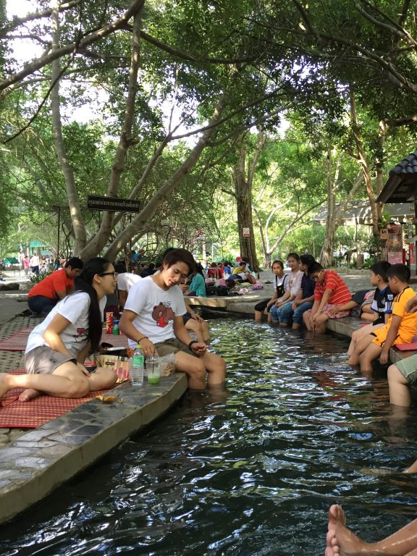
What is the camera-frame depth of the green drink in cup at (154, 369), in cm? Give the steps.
Edges: (152, 355), (154, 383)
Real size parallel to the image plane ≈ 27.9 cm
Size in the image = √((154 − 152)² + (383 − 355)²) = 28 px
Focal length ≈ 640 px
Distance from the camera = focal length × real size ÷ size in the image = 640 × 27.9 ÷ 28 = 637.7 cm
